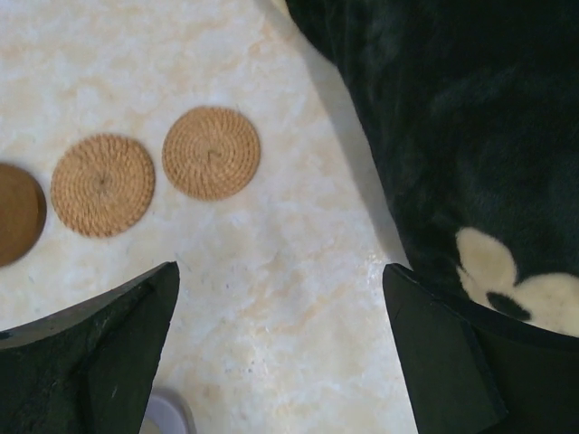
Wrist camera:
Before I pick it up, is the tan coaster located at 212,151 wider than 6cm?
Yes
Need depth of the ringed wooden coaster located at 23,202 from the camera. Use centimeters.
It's about 34.9cm away.
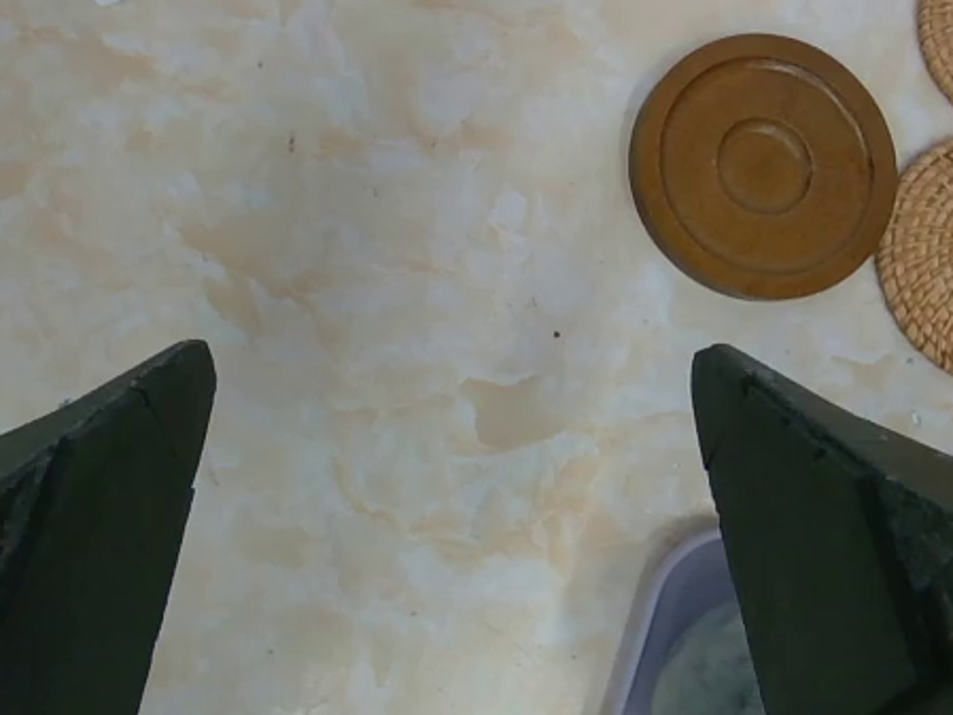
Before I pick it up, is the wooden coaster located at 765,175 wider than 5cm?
Yes
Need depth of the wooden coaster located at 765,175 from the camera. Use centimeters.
It's about 33.7cm away.
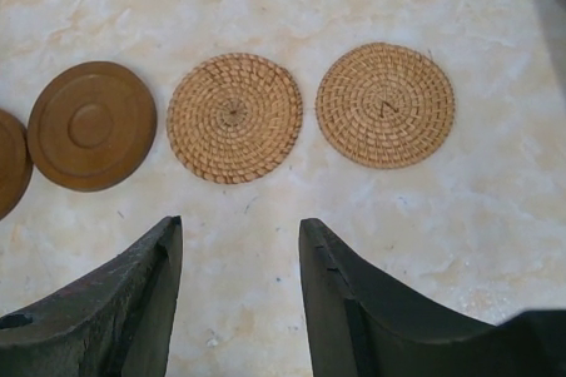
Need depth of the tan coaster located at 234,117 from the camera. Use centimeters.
It's about 38.0cm away.
